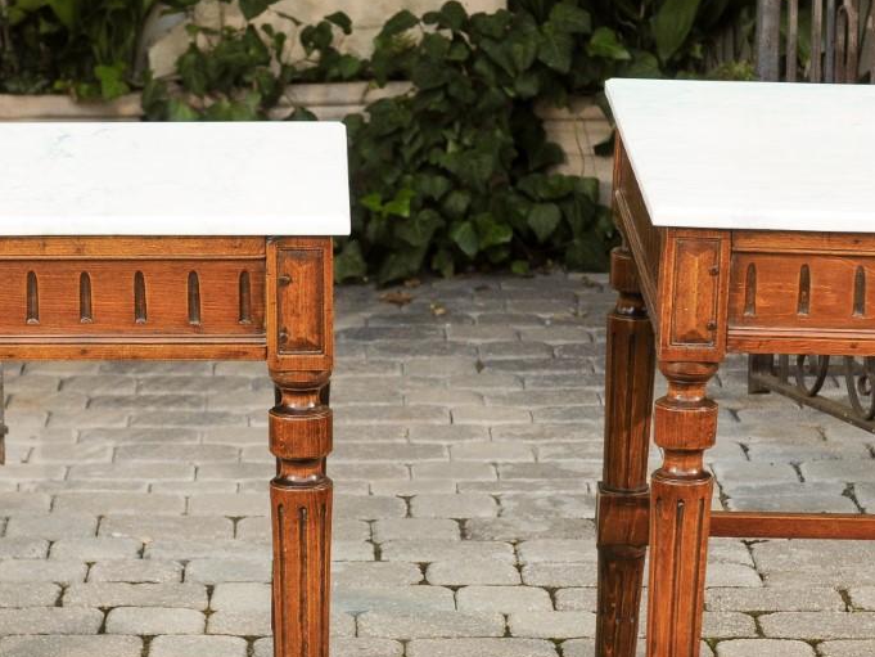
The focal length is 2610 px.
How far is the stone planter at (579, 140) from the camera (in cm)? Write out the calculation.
Endpoints: (571, 99), (604, 193)
Actual size ≈ 33.1 cm
Size in pixels = √((604 − 571)² + (193 − 99)²) = 100 px
Depth = focal length × actual size / size in pixels = 2610 × 33.1 / 100 = 863.9 cm
